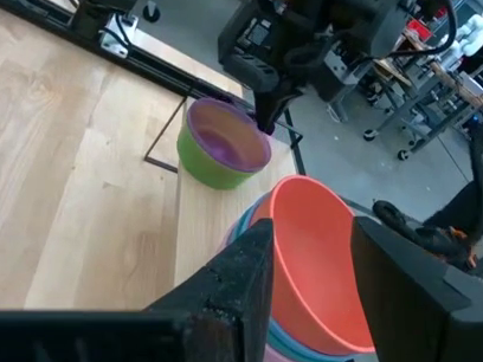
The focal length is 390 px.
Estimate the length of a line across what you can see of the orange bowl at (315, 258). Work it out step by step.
Actual span ≈ 13.2 cm
Edge pixels: (296, 176), (323, 353)
Span in the image = √((323 − 296)² + (353 − 176)²) = 179 px
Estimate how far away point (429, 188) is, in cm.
409.1
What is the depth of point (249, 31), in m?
2.996
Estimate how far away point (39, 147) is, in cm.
53.0
